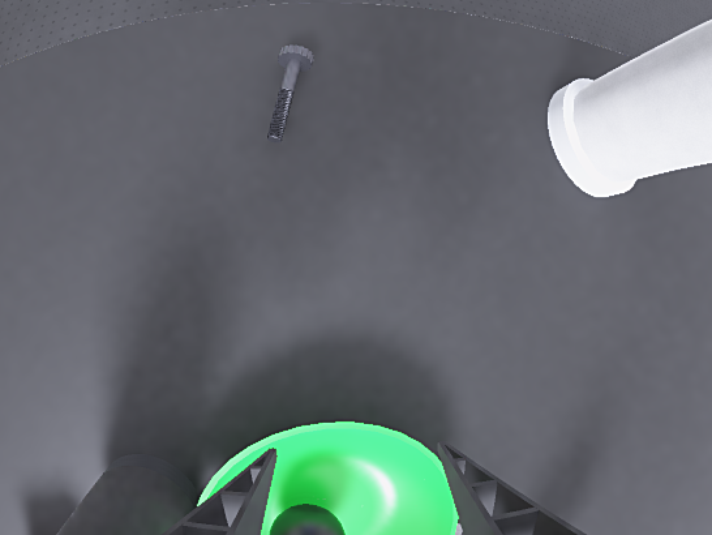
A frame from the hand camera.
> does the bowl located at (368, 499) exceed 40 cm in distance from the camera
Format: JSON
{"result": false}
> Given the bolt located at (294, 63) and the bottle located at (115, 525), return the one farther from the camera. Format: JSON
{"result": "bolt"}
> Estimate depth: the surface at (357, 61). (in centimetres) Format: JSON
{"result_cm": 20.3}
> For this image, determine the depth of the surface at (284, 25). (in centimetres) Format: JSON
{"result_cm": 19.4}
> Please report the distance between the lens and the surface at (384, 503). (in centimetres) Format: JSON
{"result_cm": 19.2}
> Camera-to-surface at (449, 414) range? (in centimetres) Format: JSON
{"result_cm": 20.8}
